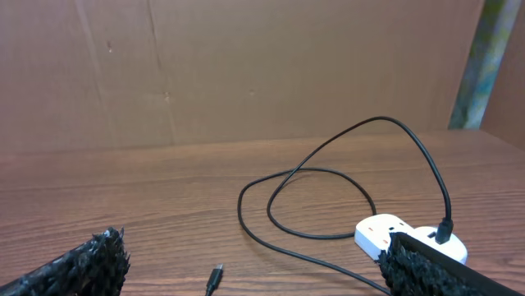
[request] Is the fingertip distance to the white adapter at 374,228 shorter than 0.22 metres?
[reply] no
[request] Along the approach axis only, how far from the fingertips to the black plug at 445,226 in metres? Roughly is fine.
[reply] Moving straight along its axis, the tool tip reaches the level of the black plug at 445,226 after 0.13 metres.
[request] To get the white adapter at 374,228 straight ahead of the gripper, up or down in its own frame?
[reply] In gripper coordinates, pointing straight at the white adapter at 374,228 requires the gripper to move down.
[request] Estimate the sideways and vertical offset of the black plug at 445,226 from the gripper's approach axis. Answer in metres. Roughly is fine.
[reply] In the end effector's frame, pointing the fingers straight at the black plug at 445,226 calls for a shift of 0.18 metres right and 0.10 metres down.
